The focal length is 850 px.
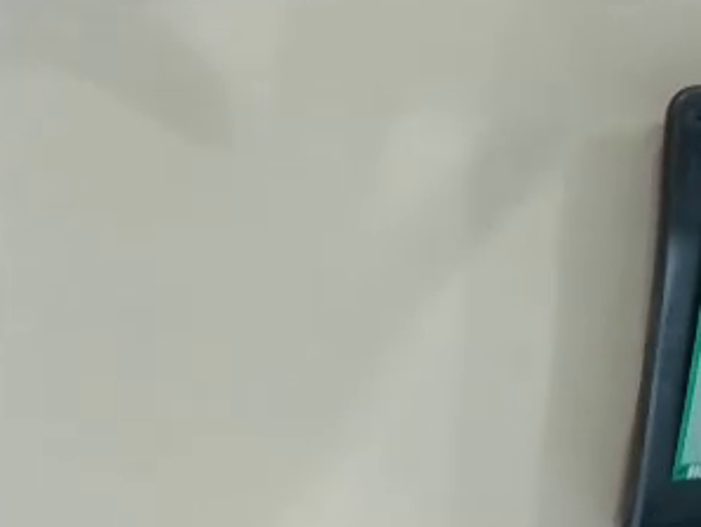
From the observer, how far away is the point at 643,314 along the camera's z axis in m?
0.279

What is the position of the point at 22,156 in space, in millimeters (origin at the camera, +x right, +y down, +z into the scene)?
(-104, -35, 255)

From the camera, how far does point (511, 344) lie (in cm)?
28.1

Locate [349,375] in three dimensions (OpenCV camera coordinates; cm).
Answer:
(-0.1, 3.7, 28.2)

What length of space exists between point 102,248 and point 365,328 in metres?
0.090

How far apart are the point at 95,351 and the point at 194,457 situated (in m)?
0.051

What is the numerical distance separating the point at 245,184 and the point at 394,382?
83mm

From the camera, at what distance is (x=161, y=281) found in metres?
0.269

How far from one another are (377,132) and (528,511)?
151 millimetres

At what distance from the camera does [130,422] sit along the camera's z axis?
28.4 cm

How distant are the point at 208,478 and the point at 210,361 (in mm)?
46

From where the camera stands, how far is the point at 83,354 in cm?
27.6

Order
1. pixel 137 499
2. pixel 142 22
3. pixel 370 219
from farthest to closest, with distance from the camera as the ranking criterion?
1. pixel 137 499
2. pixel 370 219
3. pixel 142 22

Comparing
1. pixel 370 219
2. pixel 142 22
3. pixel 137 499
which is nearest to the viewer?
pixel 142 22

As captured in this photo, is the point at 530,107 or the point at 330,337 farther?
the point at 330,337

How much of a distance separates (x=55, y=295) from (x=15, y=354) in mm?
27

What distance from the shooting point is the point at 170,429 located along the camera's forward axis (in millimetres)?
285

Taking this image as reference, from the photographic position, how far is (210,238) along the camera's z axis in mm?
266

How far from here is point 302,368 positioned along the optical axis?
0.280m

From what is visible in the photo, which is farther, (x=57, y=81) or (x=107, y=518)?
(x=107, y=518)

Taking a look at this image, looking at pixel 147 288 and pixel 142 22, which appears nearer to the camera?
pixel 142 22

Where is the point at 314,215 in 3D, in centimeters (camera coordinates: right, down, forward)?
(-1.1, -1.5, 26.5)

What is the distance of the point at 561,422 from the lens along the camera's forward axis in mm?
291
